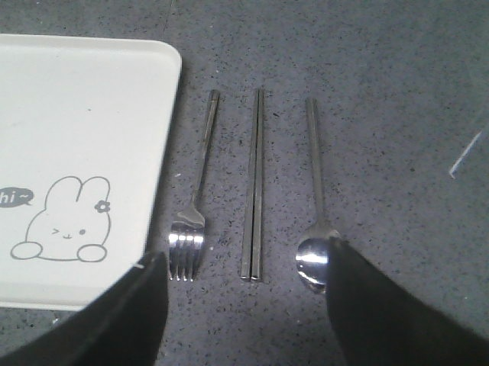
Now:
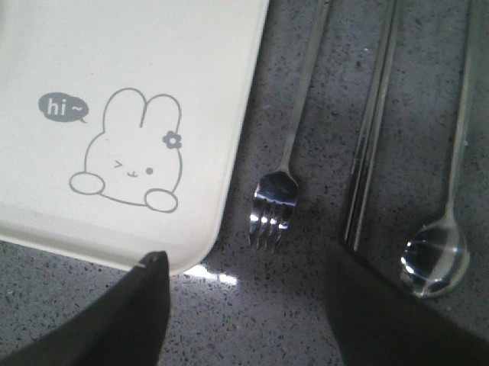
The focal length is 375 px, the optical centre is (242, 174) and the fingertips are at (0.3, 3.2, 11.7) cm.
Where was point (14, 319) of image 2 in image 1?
out of view
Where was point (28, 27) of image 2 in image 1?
out of view
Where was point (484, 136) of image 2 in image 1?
[335, 171]
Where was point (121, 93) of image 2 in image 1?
[62, 180]
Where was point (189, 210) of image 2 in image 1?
[116, 257]
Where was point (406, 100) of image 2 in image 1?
[277, 158]
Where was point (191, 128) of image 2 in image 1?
[118, 196]
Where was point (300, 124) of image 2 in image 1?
[203, 180]
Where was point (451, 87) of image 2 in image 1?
[305, 147]
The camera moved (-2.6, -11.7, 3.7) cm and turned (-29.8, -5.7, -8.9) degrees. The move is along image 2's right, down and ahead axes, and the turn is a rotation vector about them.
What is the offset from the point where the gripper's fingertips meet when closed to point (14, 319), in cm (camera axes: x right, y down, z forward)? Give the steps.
In image 1: out of view, so can't triangulate
Estimated depth: about 22.8 cm
Right of the camera: about -13.7 cm
Down from the camera: about 8.8 cm
From the fingertips = (right, down, depth) - fingertips = (-13.7, 8.8, 22.8) - (0.3, 3.2, 11.7) = (-14.0, 5.6, 11.1) cm
Between the fingers? no
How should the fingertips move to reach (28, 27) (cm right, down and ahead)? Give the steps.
In image 1: out of view, so can't triangulate
Estimated depth: about 24.3 cm
Right of the camera: about -13.7 cm
Down from the camera: about -9.4 cm
From the fingertips = (right, down, depth) - fingertips = (-13.7, -9.4, 24.3) - (0.3, 3.2, 11.7) = (-14.0, -12.6, 12.6) cm
Between the fingers? no
